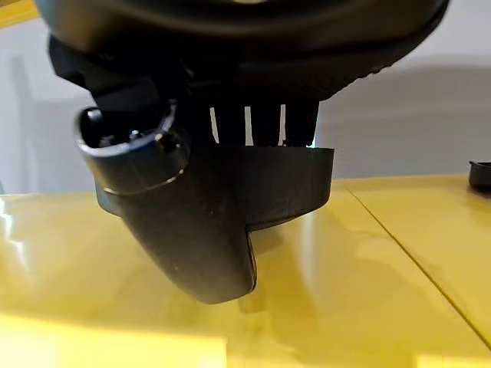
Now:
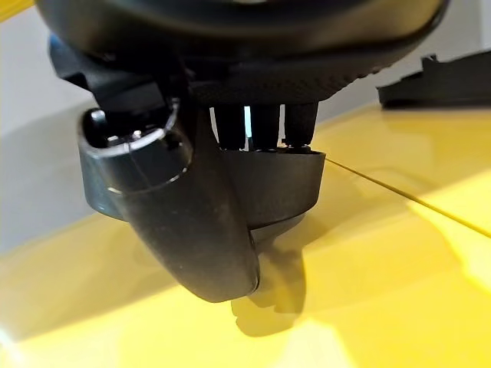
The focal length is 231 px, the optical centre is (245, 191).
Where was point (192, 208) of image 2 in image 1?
on the gripper
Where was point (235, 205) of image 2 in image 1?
on the gripper
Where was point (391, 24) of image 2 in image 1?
on the gripper
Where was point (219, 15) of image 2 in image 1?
on the gripper
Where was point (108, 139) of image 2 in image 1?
on the gripper
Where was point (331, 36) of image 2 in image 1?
on the gripper
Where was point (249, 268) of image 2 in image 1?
on the gripper
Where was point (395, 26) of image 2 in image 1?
on the gripper
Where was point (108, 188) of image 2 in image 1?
on the gripper
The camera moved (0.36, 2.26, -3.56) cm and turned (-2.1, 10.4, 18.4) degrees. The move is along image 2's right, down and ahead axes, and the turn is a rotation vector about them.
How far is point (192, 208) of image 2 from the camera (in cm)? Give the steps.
In image 1: it moves with the camera, so can't triangulate
Depth ≈ 5.8 cm
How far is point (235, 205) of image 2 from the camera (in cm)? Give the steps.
In image 1: it moves with the camera, so can't triangulate
Depth ≈ 6.8 cm
